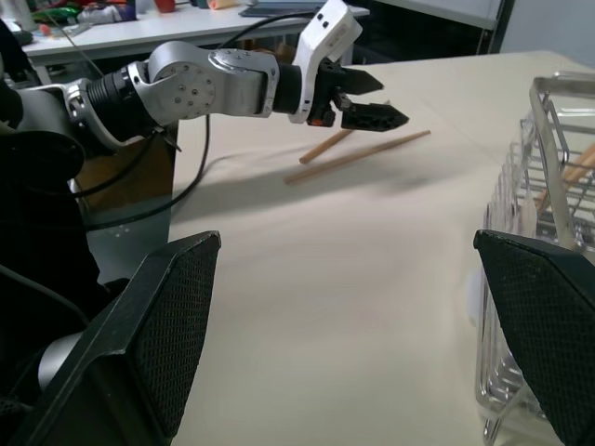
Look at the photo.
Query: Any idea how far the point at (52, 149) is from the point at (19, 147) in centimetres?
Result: 2.3 centimetres.
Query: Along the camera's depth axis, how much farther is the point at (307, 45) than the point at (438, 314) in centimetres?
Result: 6.4 centimetres.
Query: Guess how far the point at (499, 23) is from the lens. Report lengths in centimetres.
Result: 98.9 centimetres.
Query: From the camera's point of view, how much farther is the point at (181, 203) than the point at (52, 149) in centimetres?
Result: 9.7 centimetres.
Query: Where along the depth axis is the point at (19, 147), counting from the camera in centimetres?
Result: 28.8 centimetres.
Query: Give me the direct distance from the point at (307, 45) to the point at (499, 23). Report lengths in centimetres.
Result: 92.9 centimetres.
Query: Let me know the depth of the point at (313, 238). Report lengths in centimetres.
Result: 35.1 centimetres.
